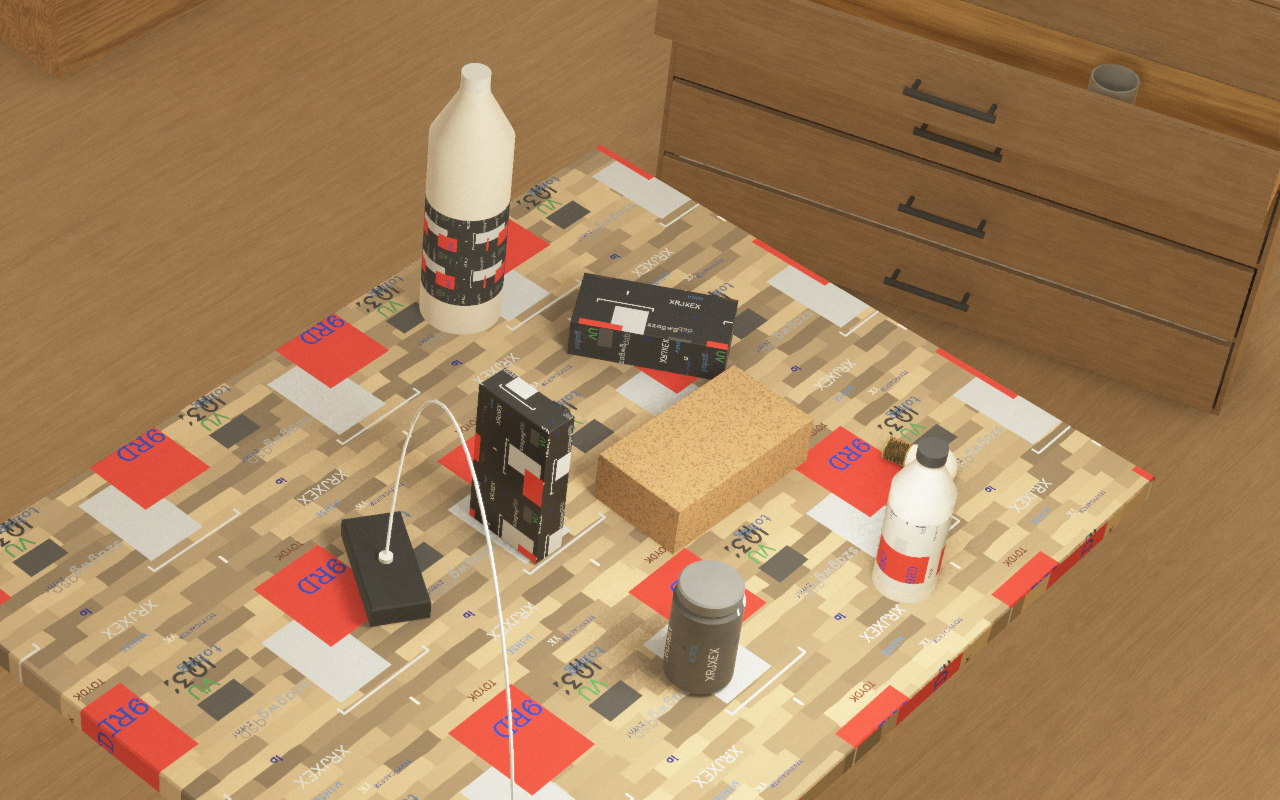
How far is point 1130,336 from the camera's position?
4114 millimetres

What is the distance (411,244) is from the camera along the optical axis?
167.95 inches

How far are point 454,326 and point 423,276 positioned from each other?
6.2 centimetres

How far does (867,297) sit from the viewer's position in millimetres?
4274

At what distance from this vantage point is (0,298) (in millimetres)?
4092

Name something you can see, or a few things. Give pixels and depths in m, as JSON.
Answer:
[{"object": "jar", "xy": [704, 627], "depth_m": 2.639}, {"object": "bottle", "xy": [467, 208], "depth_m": 2.939}]

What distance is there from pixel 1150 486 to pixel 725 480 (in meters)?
0.472

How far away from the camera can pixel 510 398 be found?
2.726m

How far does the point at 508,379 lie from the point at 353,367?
308 mm

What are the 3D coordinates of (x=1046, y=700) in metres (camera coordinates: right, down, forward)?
(0.524, 0.387, 3.707)

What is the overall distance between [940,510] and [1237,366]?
1566 mm

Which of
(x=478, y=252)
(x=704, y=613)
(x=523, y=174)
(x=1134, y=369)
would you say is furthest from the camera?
(x=523, y=174)

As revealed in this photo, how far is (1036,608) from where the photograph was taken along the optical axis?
3829 mm

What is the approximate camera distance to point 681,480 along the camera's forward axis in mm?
2833

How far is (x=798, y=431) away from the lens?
290.7cm

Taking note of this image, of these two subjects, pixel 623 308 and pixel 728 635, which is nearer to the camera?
pixel 728 635

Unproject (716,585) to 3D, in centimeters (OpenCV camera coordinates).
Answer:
(7.0, 17.1, 264.6)

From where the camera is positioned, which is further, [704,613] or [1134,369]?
[1134,369]
